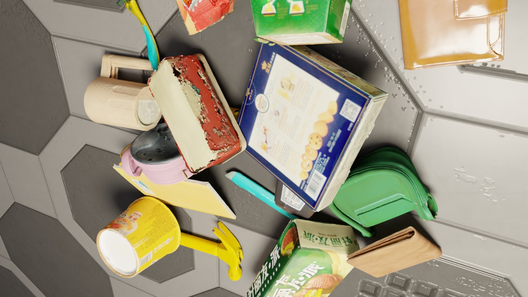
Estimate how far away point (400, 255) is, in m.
0.564
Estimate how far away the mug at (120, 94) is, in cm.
65.7
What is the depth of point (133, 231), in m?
0.704
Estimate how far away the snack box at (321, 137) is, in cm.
51.7
